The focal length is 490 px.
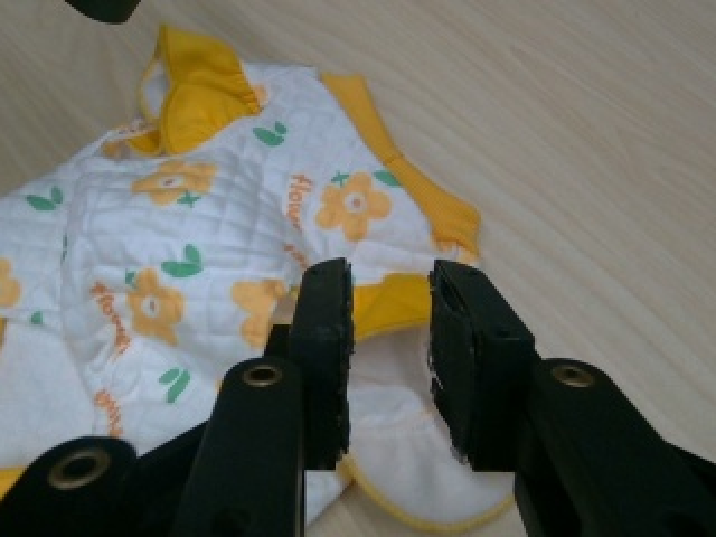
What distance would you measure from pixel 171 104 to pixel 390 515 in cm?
18.5

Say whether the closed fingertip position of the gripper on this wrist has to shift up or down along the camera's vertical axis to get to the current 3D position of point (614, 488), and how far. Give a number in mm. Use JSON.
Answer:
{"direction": "down", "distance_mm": 16}

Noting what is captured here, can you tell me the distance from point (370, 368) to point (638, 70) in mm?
219

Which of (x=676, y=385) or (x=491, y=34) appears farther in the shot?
(x=491, y=34)

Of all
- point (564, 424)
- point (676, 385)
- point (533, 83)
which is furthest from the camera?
point (533, 83)

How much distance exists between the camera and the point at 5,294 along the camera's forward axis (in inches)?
7.79

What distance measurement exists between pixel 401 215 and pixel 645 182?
0.12 metres

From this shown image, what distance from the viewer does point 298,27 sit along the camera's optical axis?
27.0cm

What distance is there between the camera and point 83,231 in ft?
0.56

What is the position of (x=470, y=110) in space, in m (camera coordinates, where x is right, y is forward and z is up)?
(0.057, 0.248, 0.080)

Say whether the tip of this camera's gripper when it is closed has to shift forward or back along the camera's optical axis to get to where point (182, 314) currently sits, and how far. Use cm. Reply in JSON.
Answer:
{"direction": "forward", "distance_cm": 4.8}

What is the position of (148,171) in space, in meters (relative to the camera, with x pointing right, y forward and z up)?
(-0.081, 0.186, 0.038)

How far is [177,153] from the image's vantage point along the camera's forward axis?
198mm

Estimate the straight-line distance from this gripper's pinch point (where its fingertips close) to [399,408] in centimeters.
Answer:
7.7

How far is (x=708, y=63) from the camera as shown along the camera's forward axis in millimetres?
263

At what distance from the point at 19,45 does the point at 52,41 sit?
18 millimetres

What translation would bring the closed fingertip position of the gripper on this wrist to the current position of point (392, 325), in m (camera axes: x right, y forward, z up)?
(0.005, 0.048, -0.012)

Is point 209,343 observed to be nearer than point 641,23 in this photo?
Yes

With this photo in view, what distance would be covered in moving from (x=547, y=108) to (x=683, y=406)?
0.15 metres

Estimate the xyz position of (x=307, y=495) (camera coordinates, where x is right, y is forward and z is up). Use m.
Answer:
(-0.018, 0.169, -0.079)

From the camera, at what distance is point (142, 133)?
22.0cm

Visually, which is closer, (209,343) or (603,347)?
(209,343)

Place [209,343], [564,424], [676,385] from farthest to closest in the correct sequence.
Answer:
[676,385]
[209,343]
[564,424]

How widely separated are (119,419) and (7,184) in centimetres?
13.9

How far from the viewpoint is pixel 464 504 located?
17.4 centimetres

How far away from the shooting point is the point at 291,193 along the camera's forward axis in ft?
0.67

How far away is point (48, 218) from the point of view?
8.30 inches
